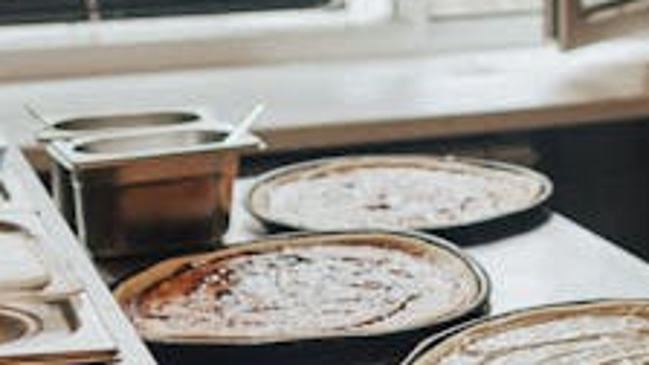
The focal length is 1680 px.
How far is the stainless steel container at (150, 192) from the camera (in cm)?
213.3
